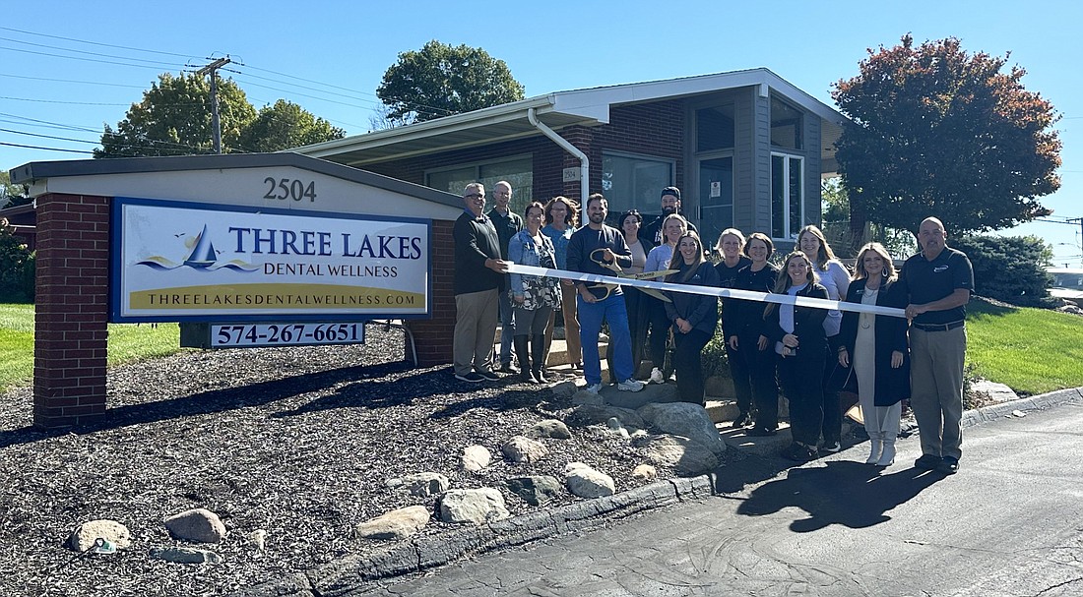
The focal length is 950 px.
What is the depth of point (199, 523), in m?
5.059
